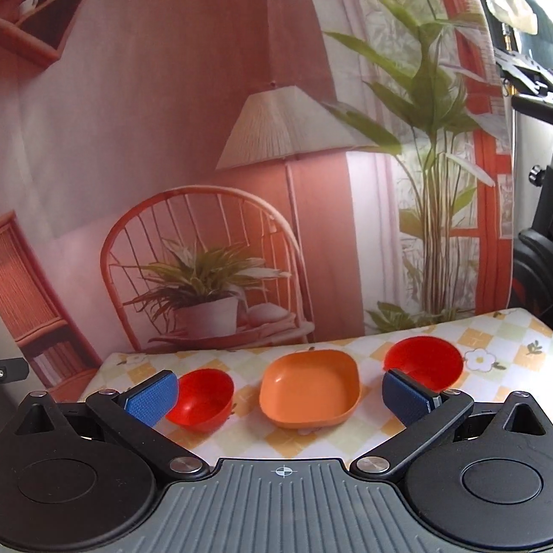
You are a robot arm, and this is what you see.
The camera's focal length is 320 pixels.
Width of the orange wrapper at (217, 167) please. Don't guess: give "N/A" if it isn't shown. N/A
How much distance separates the camera from the orange plate at (310, 389)? Don't guess: give "N/A" if it isn't shown. Roughly 47.7 centimetres from the viewpoint.
